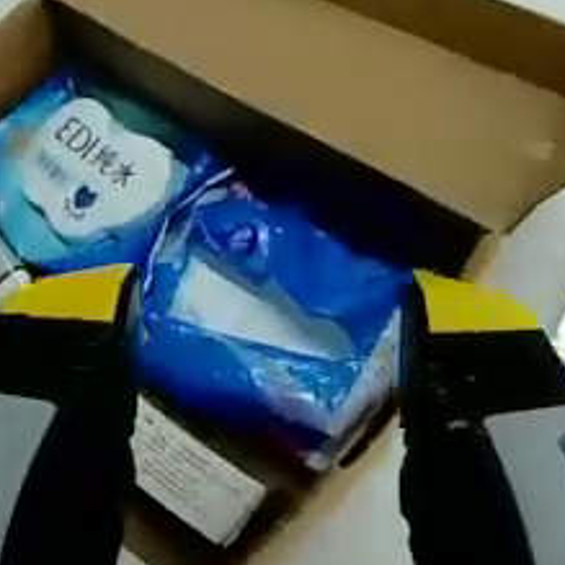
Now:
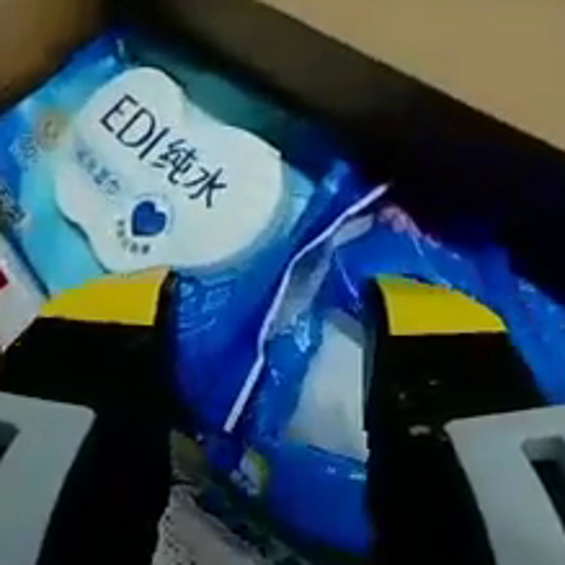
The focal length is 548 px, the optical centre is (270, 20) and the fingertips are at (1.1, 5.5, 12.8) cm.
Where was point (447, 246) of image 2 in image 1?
[271, 208]
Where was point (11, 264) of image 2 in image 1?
out of view
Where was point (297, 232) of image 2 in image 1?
[175, 199]
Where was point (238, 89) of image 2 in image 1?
[146, 111]
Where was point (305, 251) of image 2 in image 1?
[177, 209]
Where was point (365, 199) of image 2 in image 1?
[218, 177]
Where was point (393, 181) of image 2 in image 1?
[236, 165]
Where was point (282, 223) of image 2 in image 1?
[169, 195]
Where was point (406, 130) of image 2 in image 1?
[251, 138]
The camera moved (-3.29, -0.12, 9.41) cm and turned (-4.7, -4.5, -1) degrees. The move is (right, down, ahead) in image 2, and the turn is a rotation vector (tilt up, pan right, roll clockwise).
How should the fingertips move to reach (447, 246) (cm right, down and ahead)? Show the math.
Same point in image 1: (271, 208)
Lens distortion: too large to triangulate
Depth ≈ 13.9 cm
Right of the camera ≈ 5.0 cm
Down from the camera ≈ 6.3 cm
From the fingertips = (right, down, depth) − fingertips = (5.0, 6.3, 13.9) − (1.1, 5.5, 12.8) = (3.9, 0.8, 1.1) cm
Between the fingers? maybe
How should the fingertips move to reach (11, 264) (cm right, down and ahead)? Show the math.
Same point in image 1: out of view, so can't triangulate
Depth ≈ 18.1 cm
Right of the camera ≈ -10.1 cm
Down from the camera ≈ 9.5 cm
From the fingertips = (right, down, depth) − fingertips = (-10.1, 9.5, 18.1) − (1.1, 5.5, 12.8) = (-11.2, 4.0, 5.3) cm
Between the fingers? no
